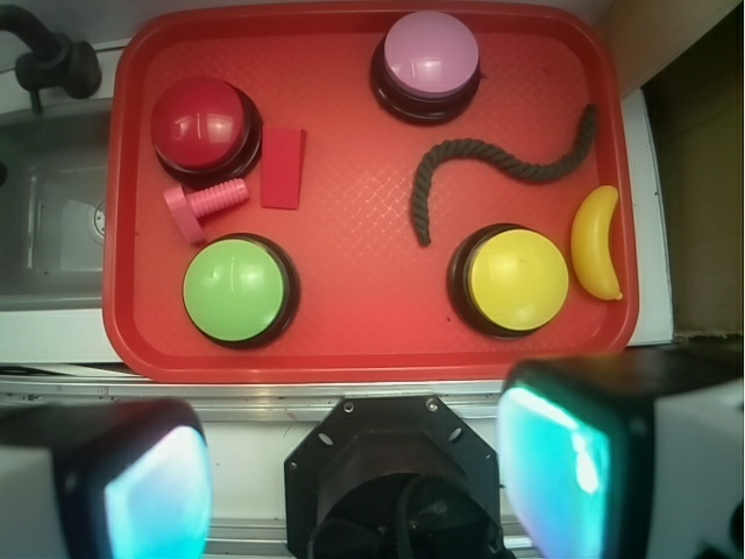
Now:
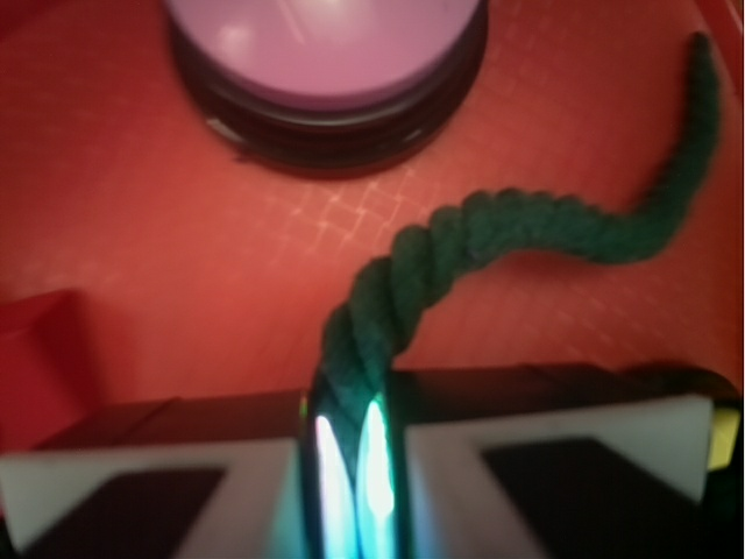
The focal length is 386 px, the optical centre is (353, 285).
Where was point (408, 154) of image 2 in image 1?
[438, 123]
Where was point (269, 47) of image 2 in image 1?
[407, 72]
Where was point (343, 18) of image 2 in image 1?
[430, 71]
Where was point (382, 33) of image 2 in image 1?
[439, 78]
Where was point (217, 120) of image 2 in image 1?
[379, 91]
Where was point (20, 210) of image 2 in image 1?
[295, 98]
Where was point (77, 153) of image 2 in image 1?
[323, 87]
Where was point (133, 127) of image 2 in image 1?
[347, 85]
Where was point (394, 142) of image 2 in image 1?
[434, 115]
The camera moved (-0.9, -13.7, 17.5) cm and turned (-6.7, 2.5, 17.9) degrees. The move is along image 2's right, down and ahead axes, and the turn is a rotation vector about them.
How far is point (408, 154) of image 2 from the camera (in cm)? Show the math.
Match in image 1: (438, 123)
Lens distortion: small
With the camera's turn undone = (438, 123) rotated by (6.7, -2.5, -17.9) degrees = (362, 52)
Shift in y = 52 - 154 = -102 px
Pixels from centre = 52 - 285 = -233 px
Depth = (focal length * move down - pixels from centre * move ahead) / shift = (386 * (-13.7) - (-233) * 17.5) / (-102) = (-5288.2 - (-4077.5)) / (-102) = -1210.7 / (-102) = 11.9 cm
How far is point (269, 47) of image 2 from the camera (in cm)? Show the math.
Match in image 1: (407, 72)
Lens distortion: too large to triangulate
Depth: about 7.6 cm
